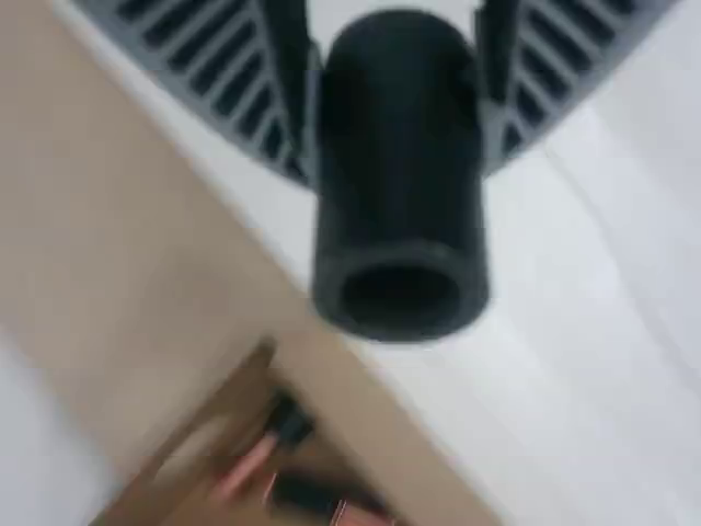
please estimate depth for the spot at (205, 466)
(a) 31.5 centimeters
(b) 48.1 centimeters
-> (a) 31.5 centimeters
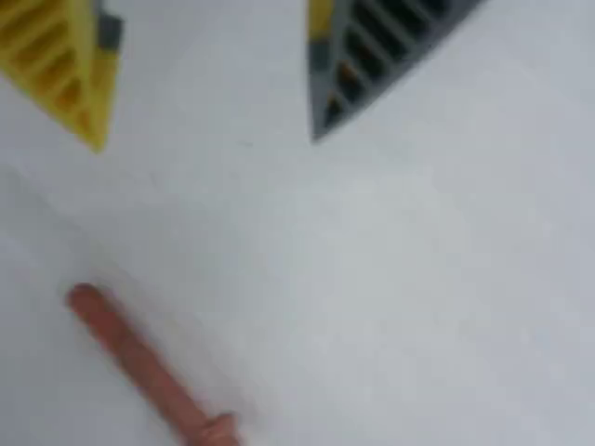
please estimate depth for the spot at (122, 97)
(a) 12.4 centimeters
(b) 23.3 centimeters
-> (b) 23.3 centimeters
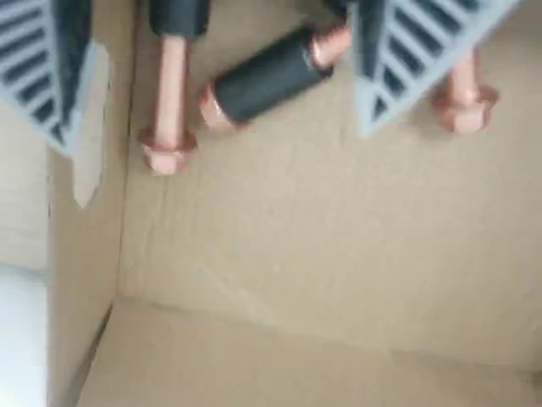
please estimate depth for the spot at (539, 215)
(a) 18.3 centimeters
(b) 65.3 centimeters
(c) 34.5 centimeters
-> (a) 18.3 centimeters
